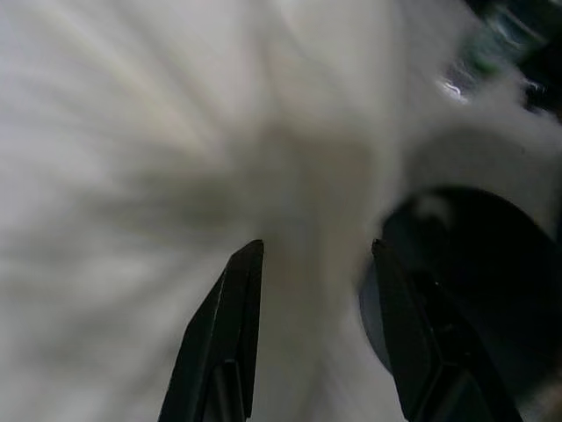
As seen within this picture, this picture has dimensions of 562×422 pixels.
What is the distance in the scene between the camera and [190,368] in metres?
0.068

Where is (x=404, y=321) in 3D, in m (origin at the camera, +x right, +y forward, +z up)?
(0.029, 0.084, -0.027)

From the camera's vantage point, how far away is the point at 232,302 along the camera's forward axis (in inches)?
3.15

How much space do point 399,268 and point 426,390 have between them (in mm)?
28

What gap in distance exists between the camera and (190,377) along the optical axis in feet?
0.218

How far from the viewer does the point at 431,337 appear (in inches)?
2.88

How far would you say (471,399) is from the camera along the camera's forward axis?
2.55 inches

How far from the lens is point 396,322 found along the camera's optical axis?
8.9cm

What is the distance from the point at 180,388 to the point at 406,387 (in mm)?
51

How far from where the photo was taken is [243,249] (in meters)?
0.102

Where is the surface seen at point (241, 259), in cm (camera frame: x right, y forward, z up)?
(-1.1, 9.3, -1.4)

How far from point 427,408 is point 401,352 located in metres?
0.012

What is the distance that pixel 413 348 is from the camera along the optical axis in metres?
0.079

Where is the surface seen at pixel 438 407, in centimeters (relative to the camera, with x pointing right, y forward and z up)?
(3.2, 7.3, -4.2)

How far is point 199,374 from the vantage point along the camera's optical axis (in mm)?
67

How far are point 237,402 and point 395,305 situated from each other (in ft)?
0.144
